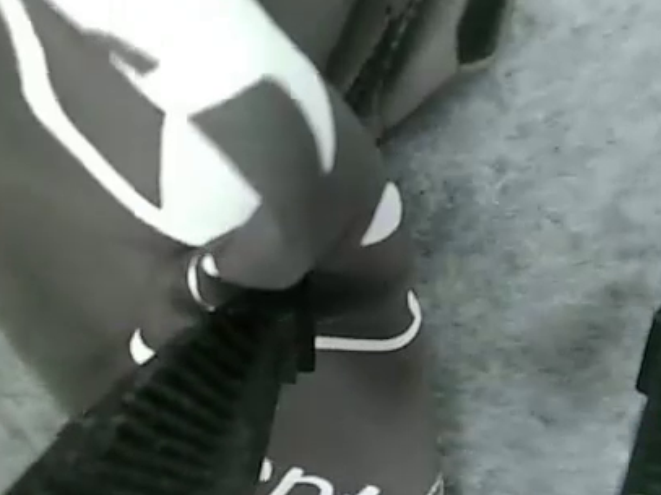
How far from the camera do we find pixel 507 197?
0.405 feet

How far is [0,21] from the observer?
0.355ft

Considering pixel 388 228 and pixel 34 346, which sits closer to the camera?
pixel 388 228

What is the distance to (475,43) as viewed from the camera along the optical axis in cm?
10.9

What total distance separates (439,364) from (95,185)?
7.2 cm

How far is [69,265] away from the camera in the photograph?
132 millimetres

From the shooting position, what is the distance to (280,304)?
4.70 inches

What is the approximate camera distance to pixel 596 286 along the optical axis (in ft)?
0.43

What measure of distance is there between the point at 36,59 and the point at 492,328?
9.0cm

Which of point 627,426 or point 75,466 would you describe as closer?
point 75,466

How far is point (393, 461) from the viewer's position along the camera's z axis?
0.477 feet

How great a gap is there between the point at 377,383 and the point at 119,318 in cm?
4.8

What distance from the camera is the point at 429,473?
0.15m

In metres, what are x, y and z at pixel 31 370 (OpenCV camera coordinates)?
(-0.060, 0.025, 0.155)

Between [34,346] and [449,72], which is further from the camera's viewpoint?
[34,346]

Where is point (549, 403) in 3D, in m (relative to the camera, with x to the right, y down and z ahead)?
(0.043, 0.031, 0.148)
